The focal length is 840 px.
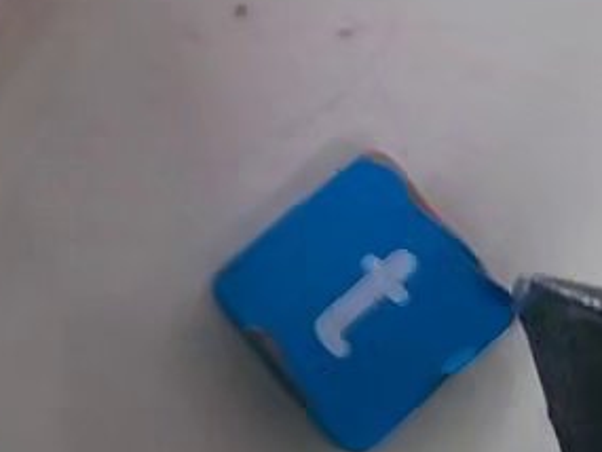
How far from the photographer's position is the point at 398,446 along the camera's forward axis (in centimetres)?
11.7

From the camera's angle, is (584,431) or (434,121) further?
(434,121)

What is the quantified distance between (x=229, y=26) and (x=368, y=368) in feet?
0.175

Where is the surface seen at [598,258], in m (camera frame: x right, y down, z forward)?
(0.042, 0.005, 0.128)

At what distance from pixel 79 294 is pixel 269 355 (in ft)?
0.090

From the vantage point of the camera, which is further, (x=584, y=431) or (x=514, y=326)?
(x=514, y=326)

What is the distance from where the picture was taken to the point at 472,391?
4.73 inches

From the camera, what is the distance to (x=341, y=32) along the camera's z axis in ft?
0.419

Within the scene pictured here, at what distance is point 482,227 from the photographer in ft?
0.414

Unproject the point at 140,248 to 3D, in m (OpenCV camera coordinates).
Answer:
(-0.023, 0.003, 0.116)

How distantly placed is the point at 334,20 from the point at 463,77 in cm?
2.1

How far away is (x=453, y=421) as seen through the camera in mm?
119

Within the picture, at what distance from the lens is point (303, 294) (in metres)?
0.112

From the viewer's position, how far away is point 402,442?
0.384 ft

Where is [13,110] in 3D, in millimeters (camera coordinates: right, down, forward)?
(-41, -16, 115)

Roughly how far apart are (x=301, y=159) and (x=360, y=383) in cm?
3.3

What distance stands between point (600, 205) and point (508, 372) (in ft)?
0.094

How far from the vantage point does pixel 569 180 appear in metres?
0.130

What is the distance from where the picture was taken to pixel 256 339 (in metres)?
0.112
